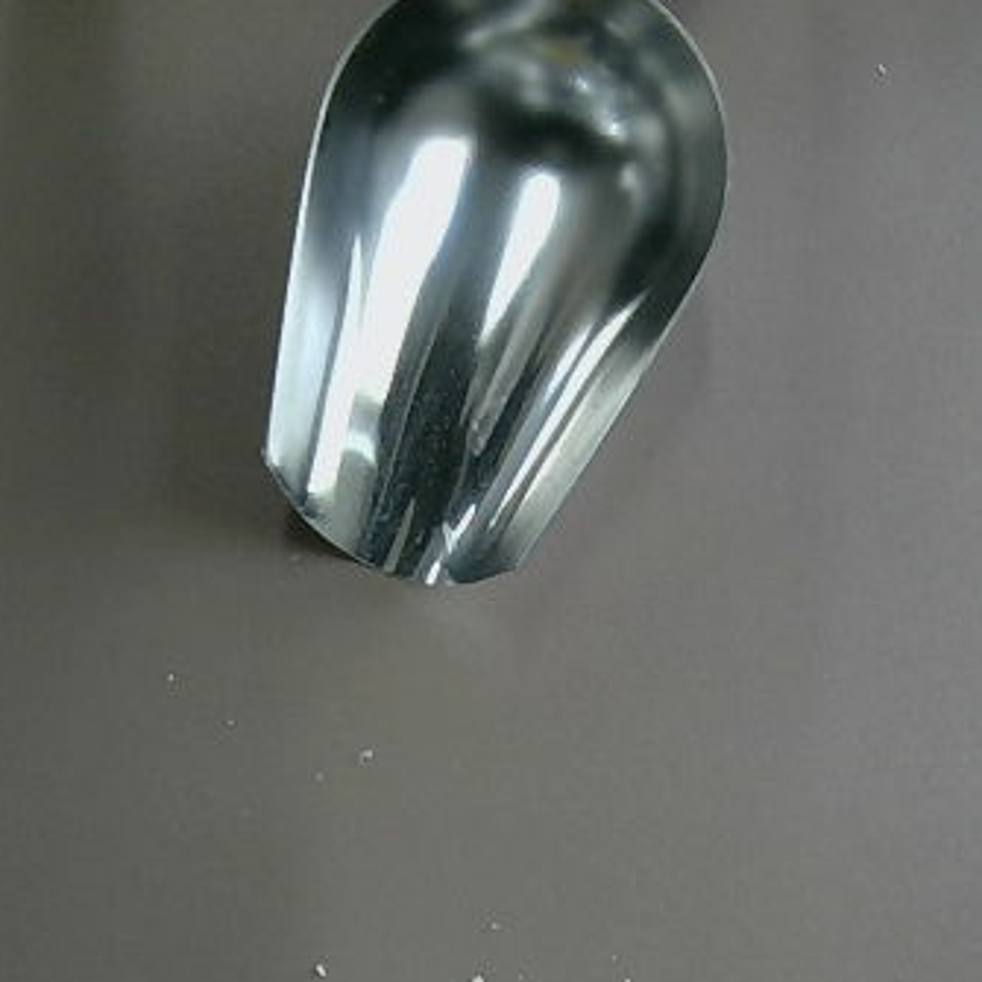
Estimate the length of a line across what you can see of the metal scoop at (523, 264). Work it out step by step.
Real size ≈ 9.3 cm
Edge pixels: (298, 221), (686, 295)
Size in pixels = √((686 − 298)² + (295 − 221)²) = 395 px
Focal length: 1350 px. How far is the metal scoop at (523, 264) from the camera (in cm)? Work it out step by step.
Distance from the camera = focal length × real size ÷ size in pixels = 1350 × 9.3 ÷ 395 = 31.8 cm
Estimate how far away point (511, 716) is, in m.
0.347
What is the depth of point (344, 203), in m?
0.321
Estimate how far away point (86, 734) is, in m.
0.341
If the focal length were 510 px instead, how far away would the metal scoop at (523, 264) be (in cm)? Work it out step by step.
Distance from the camera = focal length × real size ÷ size in pixels = 510 × 9.3 ÷ 395 = 12.0 cm
